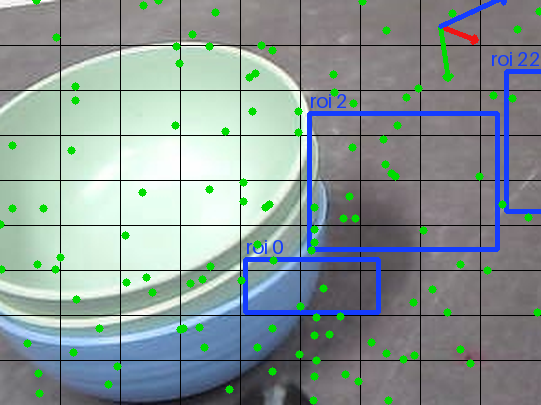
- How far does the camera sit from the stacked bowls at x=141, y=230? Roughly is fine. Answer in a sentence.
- Relative to the camera, the stacked bowls at x=141, y=230 sit at a depth of 38 centimeters.
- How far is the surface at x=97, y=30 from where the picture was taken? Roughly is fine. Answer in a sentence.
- The surface at x=97, y=30 sits 71 centimeters from the camera.
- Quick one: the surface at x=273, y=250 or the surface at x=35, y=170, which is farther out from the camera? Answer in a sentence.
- Looking at the surface at x=35, y=170 and the surface at x=273, y=250, the one further back is the surface at x=35, y=170.
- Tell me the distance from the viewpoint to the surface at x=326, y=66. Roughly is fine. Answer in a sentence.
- The surface at x=326, y=66 sits 55 centimeters from the camera.
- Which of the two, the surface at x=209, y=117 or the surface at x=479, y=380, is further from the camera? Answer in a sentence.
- Of the surface at x=209, y=117 and the surface at x=479, y=380, the more remote from the camera is the surface at x=209, y=117.
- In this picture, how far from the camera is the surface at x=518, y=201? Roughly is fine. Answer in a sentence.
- The distance between the camera and the surface at x=518, y=201 comes out to 38 centimeters.
